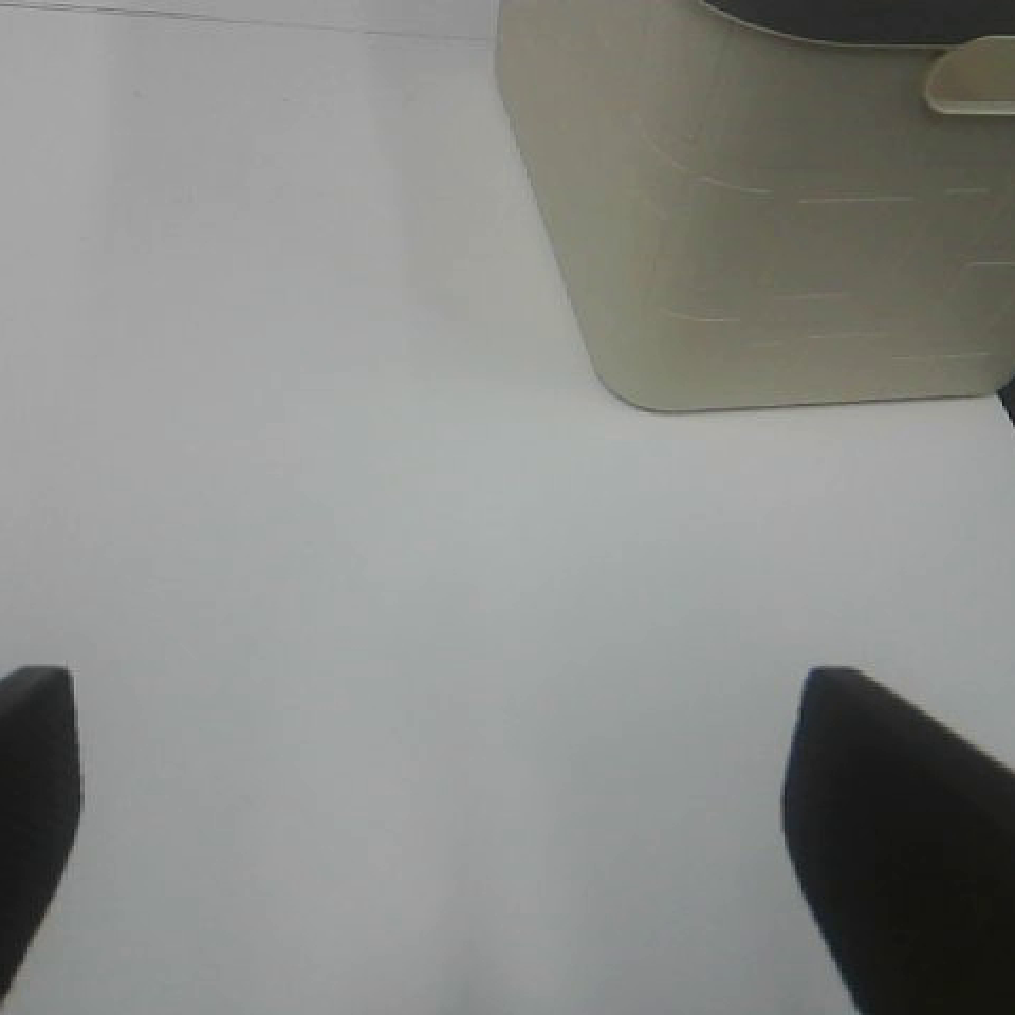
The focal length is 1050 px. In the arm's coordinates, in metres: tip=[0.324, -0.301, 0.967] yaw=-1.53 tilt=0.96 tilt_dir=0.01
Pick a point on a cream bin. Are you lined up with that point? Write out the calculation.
Cream bin: pixel (794, 210)
Going straight down, the gripper lands: below the image
Offset right in the image ≈ 0.140 m
Offset up in the image ≈ 0.250 m
Image right, in the arm's axes = (cos(yaw), sin(yaw)) = (cos(-1.53), sin(-1.53)) = (0.041, -0.999)
Image up, in the arm's axes = (-sin(yaw), cos(yaw)) = (0.999, 0.041)
Move = offset right * image right + offset up * image up = 0.140 * (0.041, -0.999) + 0.250 * (0.999, 0.041) = (0.255, -0.130) m
Target = tip + move = (0.324, -0.301) + (0.255, -0.130) = (0.579, -0.431) m
Length of the move = sqrt(0.255^2 + (-0.130)^2) = 0.286 m
Lined up (within 0.02 m)? 0.286 >= 0.02, so no
